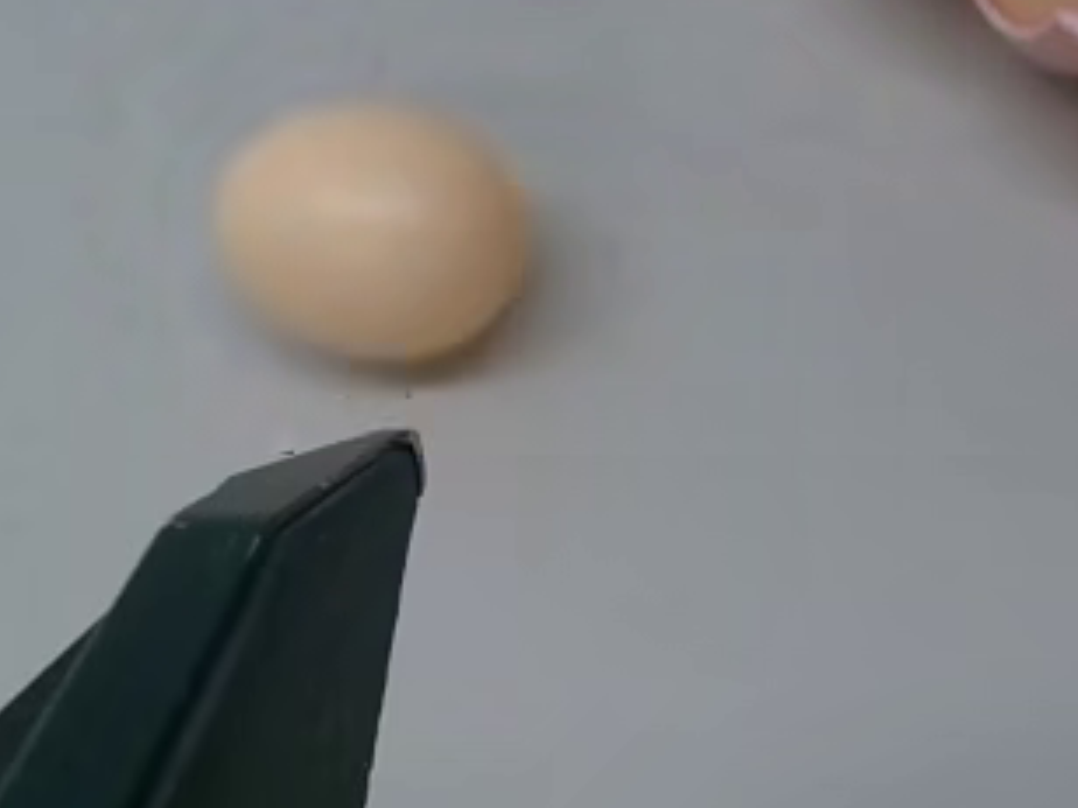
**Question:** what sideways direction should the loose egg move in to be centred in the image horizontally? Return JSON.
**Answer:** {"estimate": "right"}

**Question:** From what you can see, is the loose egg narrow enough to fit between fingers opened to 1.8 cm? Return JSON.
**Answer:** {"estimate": false}

